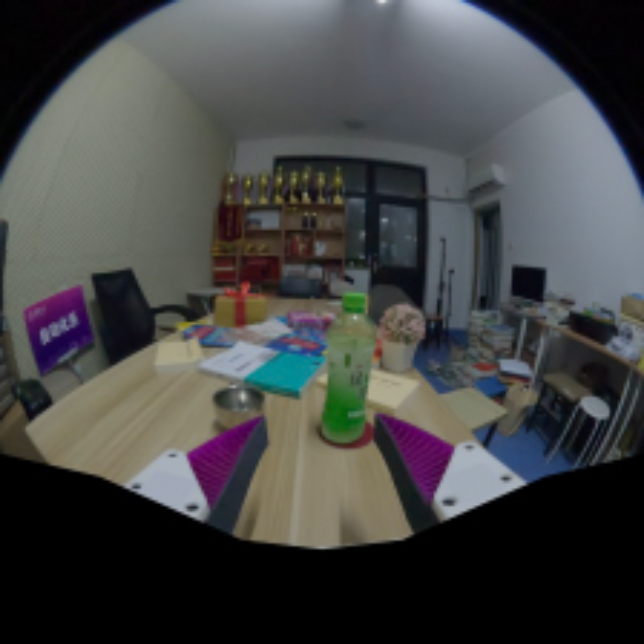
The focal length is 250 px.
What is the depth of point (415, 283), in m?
3.37
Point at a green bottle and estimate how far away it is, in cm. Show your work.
Pixel: (349, 375)
Edge pixels: (330, 367), (370, 371)
Apparent size = √((370 - 330)² + (371 - 367)²) = 40 px
True size ≈ 4.9 cm
Depth = focal length × true size / apparent size = 250 × 4.9 / 40 = 30.6 cm
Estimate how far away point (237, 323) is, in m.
0.94
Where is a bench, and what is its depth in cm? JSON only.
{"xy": [130, 412], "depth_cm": 34.0}
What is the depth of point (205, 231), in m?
2.72
